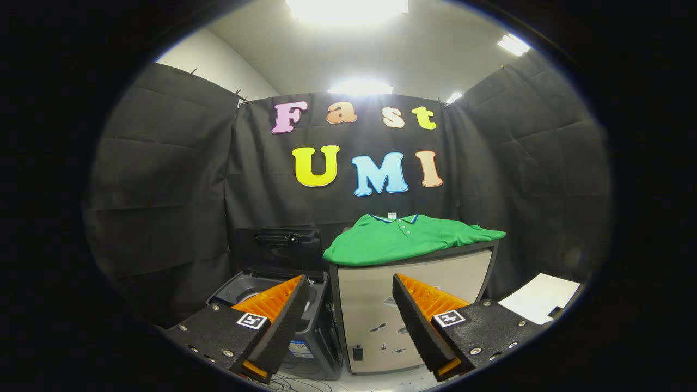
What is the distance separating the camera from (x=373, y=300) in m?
0.35

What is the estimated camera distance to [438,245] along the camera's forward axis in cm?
32.0

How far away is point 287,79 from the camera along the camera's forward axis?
6.582ft

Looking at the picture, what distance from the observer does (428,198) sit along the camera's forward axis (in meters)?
1.11

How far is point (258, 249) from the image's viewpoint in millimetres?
607

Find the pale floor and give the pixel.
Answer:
[305,381]

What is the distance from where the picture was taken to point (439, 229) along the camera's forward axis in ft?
1.45

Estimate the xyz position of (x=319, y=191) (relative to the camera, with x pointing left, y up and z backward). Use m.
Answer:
(0.225, 0.091, -1.153)

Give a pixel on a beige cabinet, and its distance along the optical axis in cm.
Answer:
[430,272], 32.6 cm

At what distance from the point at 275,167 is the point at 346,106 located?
0.76 meters

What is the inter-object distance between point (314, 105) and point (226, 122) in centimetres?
71.1

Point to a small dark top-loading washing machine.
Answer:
(256, 288)

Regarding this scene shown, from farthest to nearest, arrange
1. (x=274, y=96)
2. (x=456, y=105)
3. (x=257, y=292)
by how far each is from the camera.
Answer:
(x=274, y=96) > (x=456, y=105) > (x=257, y=292)

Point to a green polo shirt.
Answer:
(406, 237)

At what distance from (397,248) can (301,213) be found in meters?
0.88

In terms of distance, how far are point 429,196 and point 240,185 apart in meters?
1.25

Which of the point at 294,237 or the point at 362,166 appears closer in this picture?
the point at 294,237

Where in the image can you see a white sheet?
(542, 296)

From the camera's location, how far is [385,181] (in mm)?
1137

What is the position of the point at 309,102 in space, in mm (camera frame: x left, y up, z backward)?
(355, 924, -1170)

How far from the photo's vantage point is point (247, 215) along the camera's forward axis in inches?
39.77

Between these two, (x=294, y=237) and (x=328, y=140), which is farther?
(x=328, y=140)
